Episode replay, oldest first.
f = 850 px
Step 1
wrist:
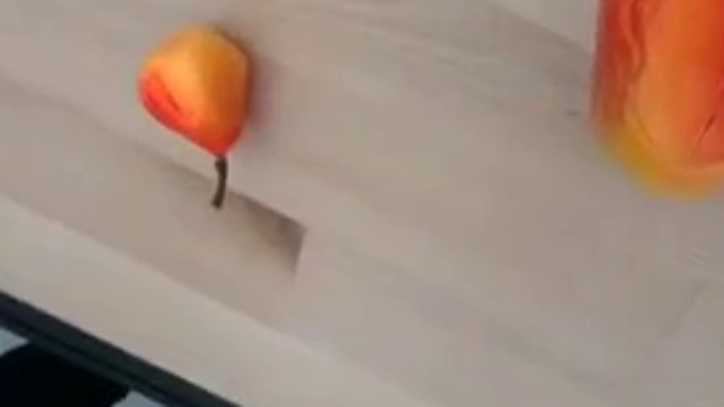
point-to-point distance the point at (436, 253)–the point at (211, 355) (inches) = 4.3
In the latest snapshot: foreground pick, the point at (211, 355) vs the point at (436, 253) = point at (436, 253)
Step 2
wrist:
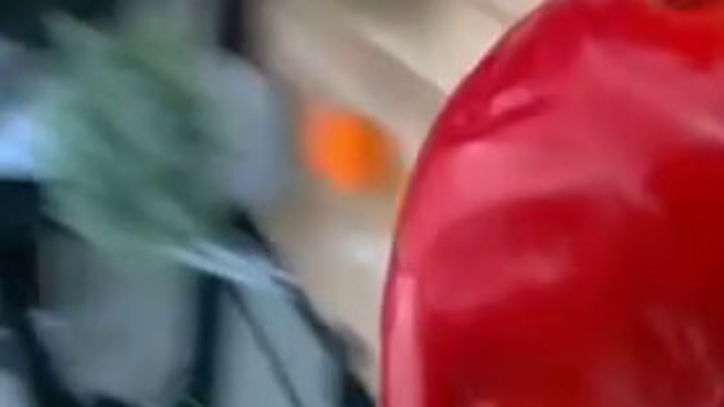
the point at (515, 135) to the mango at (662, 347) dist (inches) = 0.8
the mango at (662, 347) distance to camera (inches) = 2.5
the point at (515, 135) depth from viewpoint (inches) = 2.7
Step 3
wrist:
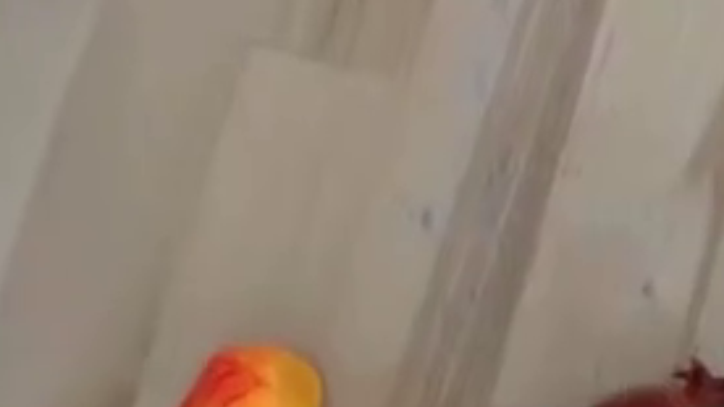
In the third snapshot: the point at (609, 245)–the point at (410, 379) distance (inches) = 2.5
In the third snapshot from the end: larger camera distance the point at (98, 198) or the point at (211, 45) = point at (98, 198)
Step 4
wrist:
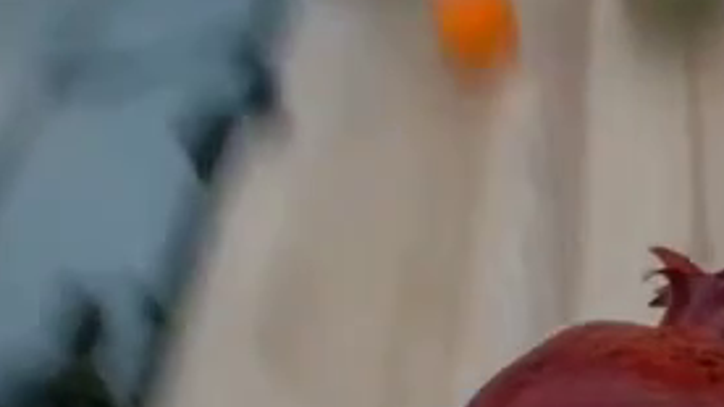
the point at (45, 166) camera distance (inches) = 90.4
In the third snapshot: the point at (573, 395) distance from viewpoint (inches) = 8.4
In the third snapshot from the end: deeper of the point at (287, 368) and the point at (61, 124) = point at (287, 368)
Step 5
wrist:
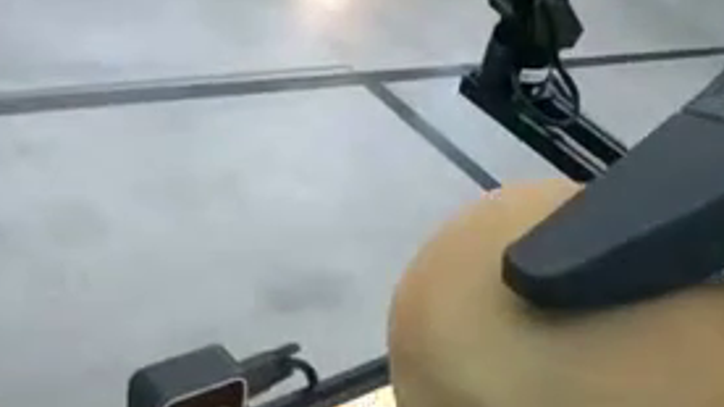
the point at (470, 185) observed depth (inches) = 98.8
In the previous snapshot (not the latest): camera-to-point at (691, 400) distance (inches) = 3.0
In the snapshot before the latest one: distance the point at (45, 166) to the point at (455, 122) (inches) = 81.2
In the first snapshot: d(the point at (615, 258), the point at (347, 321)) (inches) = 3.9
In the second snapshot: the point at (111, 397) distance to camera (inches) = 30.9
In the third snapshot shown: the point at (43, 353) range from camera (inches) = 10.0
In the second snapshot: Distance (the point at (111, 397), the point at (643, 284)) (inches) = 30.6
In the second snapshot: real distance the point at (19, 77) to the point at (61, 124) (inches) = 3.6
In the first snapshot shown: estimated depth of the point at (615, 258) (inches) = 9.8
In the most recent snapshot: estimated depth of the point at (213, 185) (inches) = 87.7
